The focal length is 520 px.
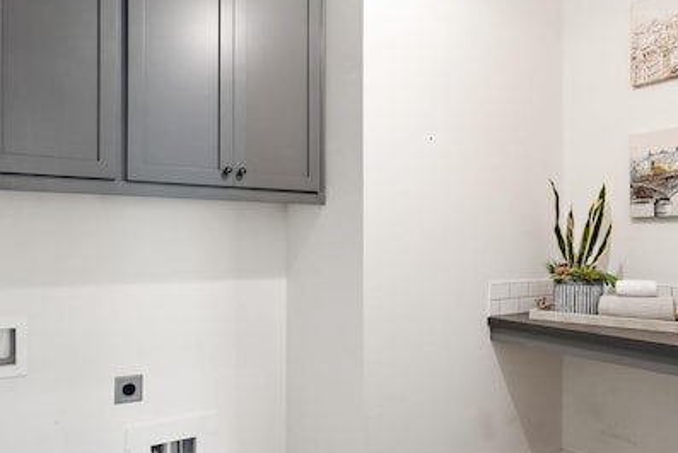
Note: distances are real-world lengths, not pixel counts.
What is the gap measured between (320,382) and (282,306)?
1.22ft

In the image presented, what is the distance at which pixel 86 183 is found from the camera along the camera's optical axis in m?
1.56

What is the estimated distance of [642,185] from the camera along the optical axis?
245 cm

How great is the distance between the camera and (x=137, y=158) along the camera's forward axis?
1.65 metres

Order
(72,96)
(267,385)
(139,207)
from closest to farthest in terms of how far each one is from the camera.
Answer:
1. (72,96)
2. (139,207)
3. (267,385)

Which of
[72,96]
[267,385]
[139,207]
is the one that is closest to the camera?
[72,96]

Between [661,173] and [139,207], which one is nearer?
[139,207]

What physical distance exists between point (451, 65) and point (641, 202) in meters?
1.03

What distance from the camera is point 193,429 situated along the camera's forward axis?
2045mm

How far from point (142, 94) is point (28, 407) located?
3.74 feet

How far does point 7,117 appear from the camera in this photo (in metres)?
1.42

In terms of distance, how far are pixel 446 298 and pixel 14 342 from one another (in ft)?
5.35

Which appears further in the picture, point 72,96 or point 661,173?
point 661,173

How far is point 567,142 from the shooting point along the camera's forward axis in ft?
8.89

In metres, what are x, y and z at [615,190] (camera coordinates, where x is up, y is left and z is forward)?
(0.16, -1.23, 2.54)

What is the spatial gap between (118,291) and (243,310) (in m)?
0.54

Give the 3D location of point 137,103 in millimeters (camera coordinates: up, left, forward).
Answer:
(404, 666, 1659)

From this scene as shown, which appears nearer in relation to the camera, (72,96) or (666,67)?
(72,96)

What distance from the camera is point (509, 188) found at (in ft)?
8.04

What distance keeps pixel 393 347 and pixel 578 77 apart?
5.32 ft

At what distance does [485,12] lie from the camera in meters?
2.36

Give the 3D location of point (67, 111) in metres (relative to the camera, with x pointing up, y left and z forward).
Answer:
(0.35, 0.84, 1.52)

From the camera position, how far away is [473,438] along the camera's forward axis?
230 centimetres
